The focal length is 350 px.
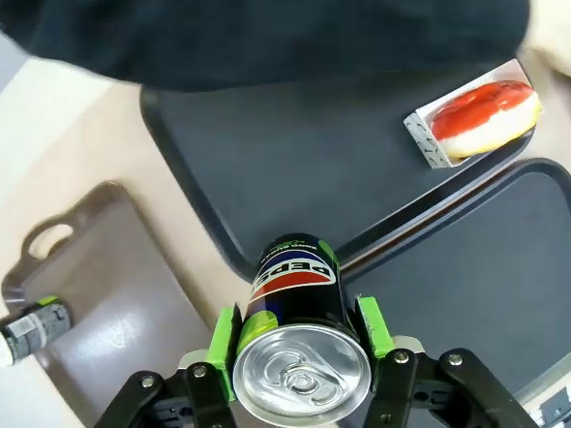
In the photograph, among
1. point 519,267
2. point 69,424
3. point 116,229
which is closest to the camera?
point 519,267

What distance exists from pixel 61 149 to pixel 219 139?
20.2 cm

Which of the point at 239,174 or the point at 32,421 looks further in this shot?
the point at 32,421

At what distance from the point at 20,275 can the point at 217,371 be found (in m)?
0.424

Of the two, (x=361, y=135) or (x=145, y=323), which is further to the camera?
(x=145, y=323)

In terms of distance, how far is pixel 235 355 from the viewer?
0.387 feet

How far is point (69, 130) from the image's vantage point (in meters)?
0.344

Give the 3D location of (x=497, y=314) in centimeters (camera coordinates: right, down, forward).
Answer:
(21.7, 10.3, 30.3)

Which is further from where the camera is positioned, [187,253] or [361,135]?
[187,253]

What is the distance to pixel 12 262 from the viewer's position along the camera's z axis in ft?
1.252

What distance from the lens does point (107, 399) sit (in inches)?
14.94

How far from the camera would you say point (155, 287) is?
1.133ft

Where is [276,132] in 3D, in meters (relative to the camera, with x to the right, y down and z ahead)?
(-0.008, -0.074, 0.312)

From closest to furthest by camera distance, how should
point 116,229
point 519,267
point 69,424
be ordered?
point 519,267 < point 116,229 < point 69,424

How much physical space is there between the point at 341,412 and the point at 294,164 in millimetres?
233

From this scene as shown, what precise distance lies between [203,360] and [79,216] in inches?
11.87

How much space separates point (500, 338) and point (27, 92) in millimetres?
639

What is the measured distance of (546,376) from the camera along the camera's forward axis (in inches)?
11.90

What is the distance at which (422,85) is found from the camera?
0.945 ft

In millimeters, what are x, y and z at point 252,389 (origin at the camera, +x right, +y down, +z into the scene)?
(-12, 61, 110)

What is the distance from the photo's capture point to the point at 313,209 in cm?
31.5

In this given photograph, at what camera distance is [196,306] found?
0.343m

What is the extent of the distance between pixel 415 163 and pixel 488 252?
114 millimetres
